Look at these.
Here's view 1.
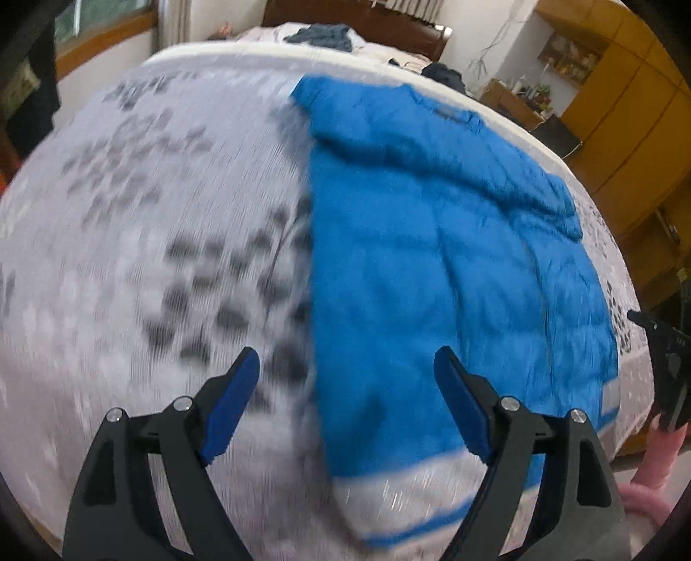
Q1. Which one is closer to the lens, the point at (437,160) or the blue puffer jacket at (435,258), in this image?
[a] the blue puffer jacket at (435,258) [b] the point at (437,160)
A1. a

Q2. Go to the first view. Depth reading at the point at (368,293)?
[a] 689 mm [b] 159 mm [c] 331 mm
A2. b

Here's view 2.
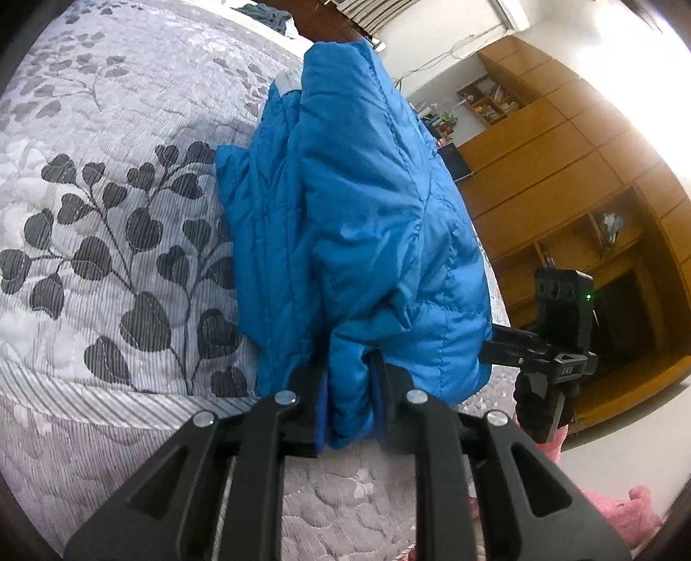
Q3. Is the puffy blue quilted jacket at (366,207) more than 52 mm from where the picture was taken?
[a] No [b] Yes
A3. b

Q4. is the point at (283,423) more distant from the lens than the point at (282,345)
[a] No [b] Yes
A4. a

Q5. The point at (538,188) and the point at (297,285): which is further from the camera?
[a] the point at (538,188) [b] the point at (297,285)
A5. a

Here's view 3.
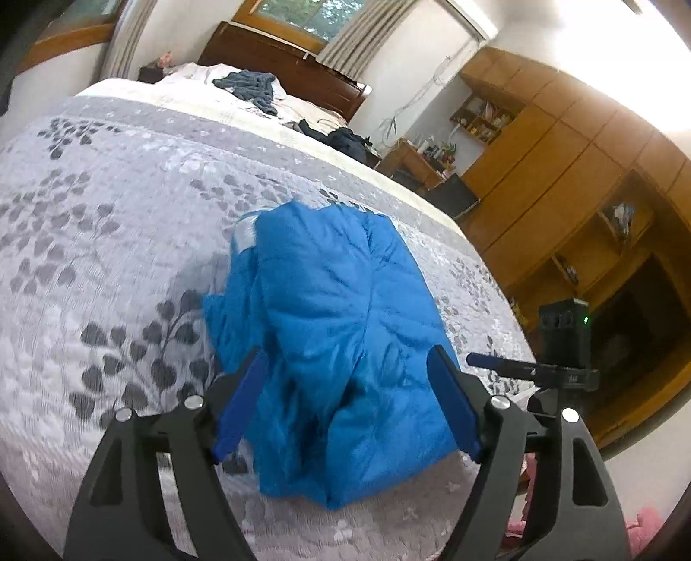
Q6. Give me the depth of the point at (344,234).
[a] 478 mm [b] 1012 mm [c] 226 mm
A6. c

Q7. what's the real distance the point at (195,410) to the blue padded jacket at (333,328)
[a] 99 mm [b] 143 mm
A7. a

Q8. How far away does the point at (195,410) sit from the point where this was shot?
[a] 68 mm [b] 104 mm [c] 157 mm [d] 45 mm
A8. a

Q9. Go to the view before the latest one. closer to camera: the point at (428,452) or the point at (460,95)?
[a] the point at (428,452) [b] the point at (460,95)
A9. a

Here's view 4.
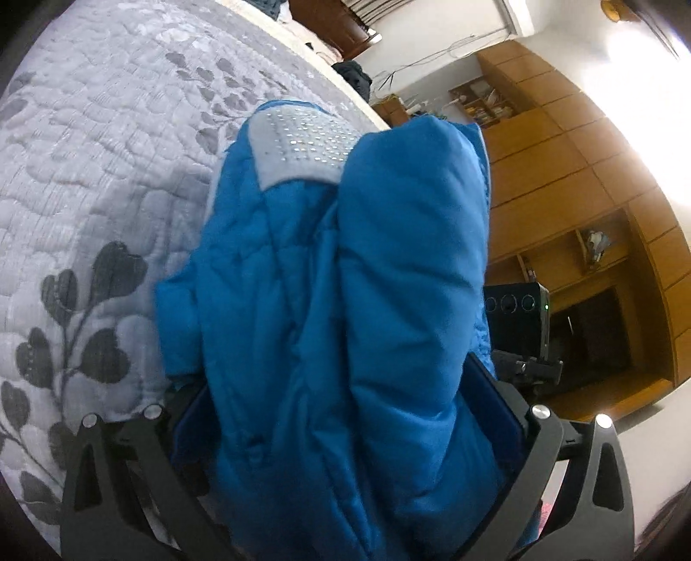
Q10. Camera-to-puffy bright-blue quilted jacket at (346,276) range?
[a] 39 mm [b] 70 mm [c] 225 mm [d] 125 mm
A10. b

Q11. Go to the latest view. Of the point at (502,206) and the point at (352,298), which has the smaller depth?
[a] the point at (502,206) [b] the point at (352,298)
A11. b

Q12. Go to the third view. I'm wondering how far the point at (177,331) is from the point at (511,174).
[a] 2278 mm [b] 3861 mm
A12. a

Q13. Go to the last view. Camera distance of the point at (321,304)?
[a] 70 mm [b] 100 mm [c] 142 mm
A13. a

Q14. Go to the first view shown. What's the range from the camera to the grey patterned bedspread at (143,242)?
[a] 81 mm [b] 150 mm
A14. b

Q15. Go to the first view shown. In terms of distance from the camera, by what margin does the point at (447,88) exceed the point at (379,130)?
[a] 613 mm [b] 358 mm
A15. b

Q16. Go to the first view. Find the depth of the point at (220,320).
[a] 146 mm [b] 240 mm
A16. a

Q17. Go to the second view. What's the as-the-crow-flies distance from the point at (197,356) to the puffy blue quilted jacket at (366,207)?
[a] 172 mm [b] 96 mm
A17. b

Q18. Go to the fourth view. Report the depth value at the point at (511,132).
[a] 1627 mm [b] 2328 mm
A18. a

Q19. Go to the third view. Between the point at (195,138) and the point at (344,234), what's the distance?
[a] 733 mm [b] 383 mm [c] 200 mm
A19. b

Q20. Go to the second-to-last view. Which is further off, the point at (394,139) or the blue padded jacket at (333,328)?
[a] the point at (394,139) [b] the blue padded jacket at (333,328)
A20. a

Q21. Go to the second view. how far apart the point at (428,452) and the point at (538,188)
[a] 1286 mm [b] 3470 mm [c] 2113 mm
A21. c

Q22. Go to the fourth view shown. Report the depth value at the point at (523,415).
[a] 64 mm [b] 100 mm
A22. a

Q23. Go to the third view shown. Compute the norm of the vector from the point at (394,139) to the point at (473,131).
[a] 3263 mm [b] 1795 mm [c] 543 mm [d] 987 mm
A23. d

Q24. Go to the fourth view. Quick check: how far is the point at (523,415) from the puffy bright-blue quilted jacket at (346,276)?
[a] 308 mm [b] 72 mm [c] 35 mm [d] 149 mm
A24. b

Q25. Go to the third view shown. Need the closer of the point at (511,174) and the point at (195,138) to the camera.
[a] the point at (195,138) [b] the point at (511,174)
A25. a

